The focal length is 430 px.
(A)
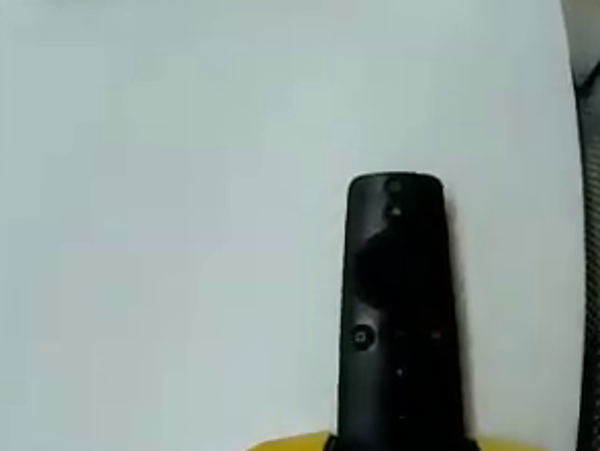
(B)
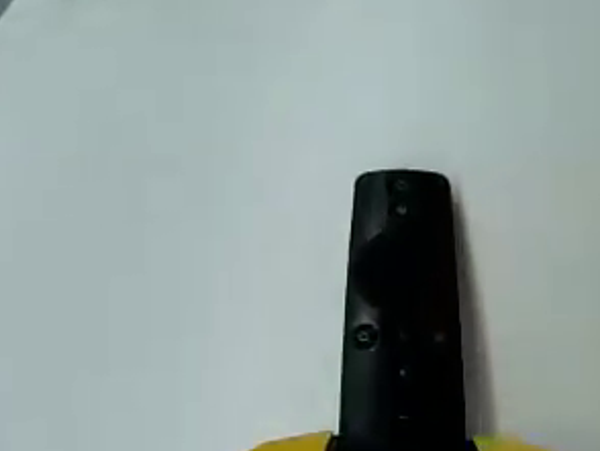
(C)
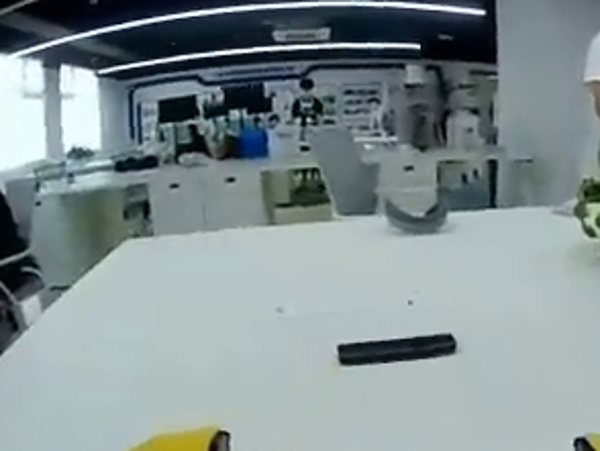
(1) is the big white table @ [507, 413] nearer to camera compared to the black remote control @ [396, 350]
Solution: yes
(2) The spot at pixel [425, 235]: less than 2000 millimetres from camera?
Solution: yes
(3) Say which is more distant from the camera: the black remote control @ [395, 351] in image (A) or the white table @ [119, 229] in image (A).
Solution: the white table
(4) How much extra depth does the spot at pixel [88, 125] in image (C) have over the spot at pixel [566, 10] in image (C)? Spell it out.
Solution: two thousand eight hundred sixty-seven millimetres
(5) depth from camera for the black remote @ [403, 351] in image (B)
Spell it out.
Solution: one hundred eighteen millimetres
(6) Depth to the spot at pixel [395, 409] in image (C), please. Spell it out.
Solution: four hundred fourteen millimetres
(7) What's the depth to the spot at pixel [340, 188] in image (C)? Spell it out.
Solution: one thousand seven hundred four millimetres
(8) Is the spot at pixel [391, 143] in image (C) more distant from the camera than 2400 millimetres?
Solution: yes
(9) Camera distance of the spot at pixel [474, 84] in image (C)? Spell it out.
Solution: four thousand nine hundred twenty-five millimetres
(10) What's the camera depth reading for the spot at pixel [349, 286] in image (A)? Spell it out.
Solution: one hundred thirty-nine millimetres
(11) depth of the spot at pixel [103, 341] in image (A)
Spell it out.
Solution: one hundred sixty-eight millimetres
